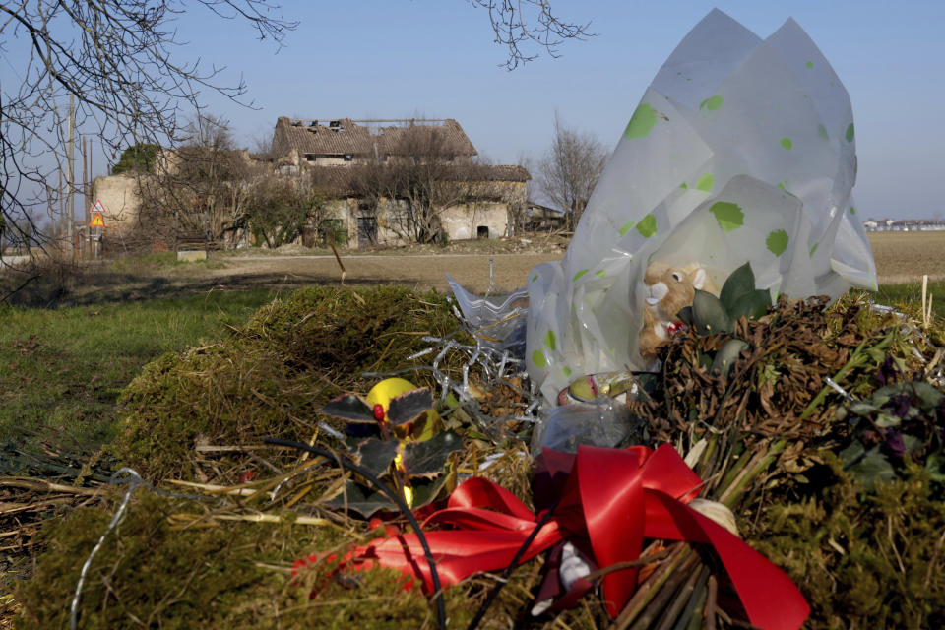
Edge to edge, how wide is the cellophane flower wrapper at <709, 196> in centimetres? A rough figure will do.
Answer:
29
Can you tell how far the stuffed toy squirrel is from the camera in centimetres? A rough figure will do.
Answer:
108
Can you measure the stuffed toy squirrel at <666, 301> to the cellophane flower wrapper at <709, 196> in centimetres? A rough figure will do.
Answer:
12
